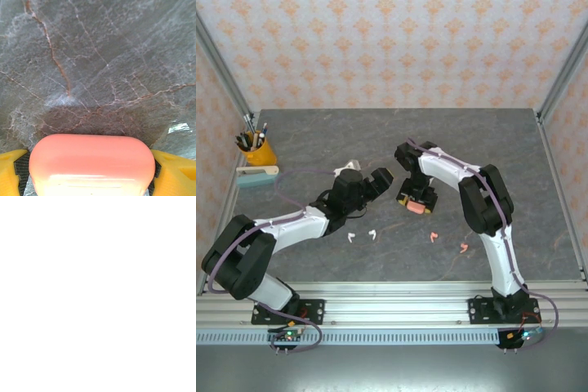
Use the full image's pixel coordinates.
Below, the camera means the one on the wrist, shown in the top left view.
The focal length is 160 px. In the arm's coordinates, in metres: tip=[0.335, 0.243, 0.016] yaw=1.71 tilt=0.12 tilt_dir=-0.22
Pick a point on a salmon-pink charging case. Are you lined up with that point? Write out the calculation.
Salmon-pink charging case: pixel (92, 163)
Where the gripper would land: (86, 156)
Error right in the image ≈ 0.003 m
Error up in the image ≈ 0.019 m, ignoring height (the point only appears below the landing spot because of the viewpoint)
Image right, in the arm's axes = (cos(yaw), sin(yaw)) = (cos(1.71), sin(1.71)) = (-0.139, 0.990)
Image up, in the arm's axes = (-sin(yaw), cos(yaw)) = (-0.990, -0.139)
Move = error right × image right + error up × image up = 0.003 × (-0.139, 0.990) + 0.019 × (-0.990, -0.139) = (-0.019, 0.000) m
Goal = tip + move = (0.335, 0.243) + (-0.019, 0.000) = (0.316, 0.243) m
Length of the move = √((-0.019)² + 0.000²) = 0.019 m
Lined up (within 0.02 m)? 0.019 < 0.02, so yes
